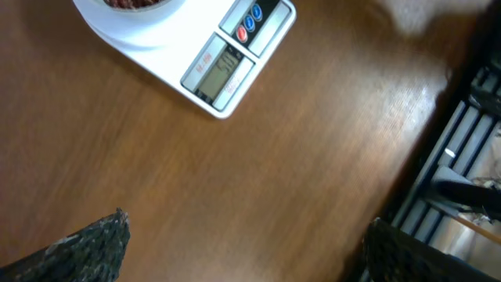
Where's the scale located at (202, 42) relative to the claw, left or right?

left

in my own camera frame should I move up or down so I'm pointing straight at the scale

up

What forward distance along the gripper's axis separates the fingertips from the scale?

roughly 218 millimetres

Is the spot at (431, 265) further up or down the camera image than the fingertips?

down

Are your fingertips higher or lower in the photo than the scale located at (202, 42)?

lower

